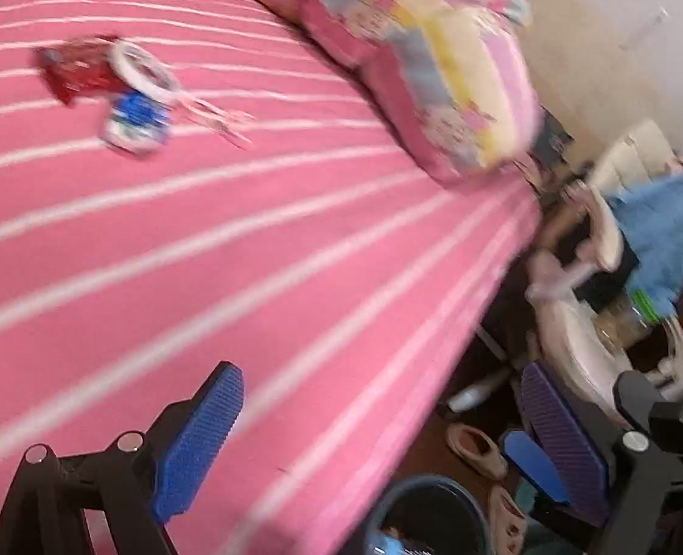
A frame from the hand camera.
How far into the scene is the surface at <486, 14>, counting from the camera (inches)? 22.5 in from the camera.
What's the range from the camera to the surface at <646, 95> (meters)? Depth: 1.150 m.
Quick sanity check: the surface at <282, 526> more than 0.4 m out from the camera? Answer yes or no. No.
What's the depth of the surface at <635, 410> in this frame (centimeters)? Depth: 8.9 cm.
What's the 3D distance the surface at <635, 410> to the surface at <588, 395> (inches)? It's about 33.3 in.
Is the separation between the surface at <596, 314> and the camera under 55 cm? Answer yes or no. No.
